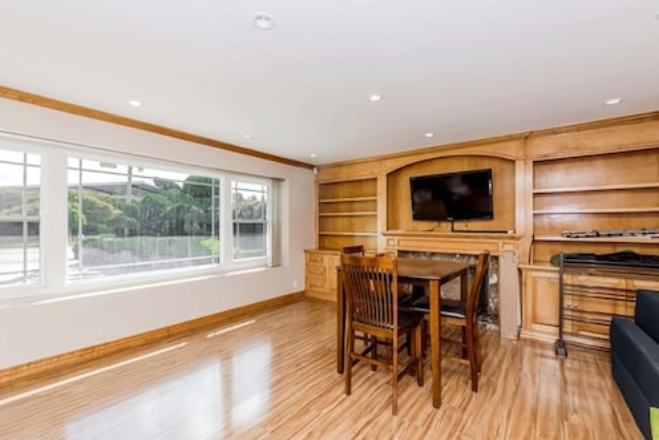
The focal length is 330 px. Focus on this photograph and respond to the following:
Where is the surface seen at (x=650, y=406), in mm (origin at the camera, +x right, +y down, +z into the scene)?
(1813, 1059, 1942)

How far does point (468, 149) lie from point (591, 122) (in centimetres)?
123

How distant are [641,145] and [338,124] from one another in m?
3.04

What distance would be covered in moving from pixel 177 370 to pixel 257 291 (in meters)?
2.02

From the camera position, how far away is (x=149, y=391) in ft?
8.16

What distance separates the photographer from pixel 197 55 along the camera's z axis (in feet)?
6.76

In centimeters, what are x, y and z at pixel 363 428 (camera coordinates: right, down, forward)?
(21, 134, 211)

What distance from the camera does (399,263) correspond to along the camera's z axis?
3179mm

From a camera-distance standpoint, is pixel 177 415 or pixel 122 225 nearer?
pixel 177 415

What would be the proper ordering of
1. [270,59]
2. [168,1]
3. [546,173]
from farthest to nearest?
[546,173], [270,59], [168,1]

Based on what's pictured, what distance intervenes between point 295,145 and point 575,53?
3.07 meters

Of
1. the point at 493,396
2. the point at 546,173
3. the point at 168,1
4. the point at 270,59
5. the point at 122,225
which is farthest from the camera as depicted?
the point at 546,173

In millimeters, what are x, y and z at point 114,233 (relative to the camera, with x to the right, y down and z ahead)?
(-2333, 146, 3447)

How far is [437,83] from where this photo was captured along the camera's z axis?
2.56 metres

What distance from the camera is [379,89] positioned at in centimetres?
266

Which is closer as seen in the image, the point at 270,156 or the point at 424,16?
the point at 424,16

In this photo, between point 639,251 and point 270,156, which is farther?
point 270,156

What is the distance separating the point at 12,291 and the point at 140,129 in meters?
1.90

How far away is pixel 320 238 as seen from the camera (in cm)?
617

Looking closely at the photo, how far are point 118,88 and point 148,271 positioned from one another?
6.84 feet

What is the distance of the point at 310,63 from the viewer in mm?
2184

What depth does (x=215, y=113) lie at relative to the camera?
3178 millimetres

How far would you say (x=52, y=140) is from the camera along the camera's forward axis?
2.84m
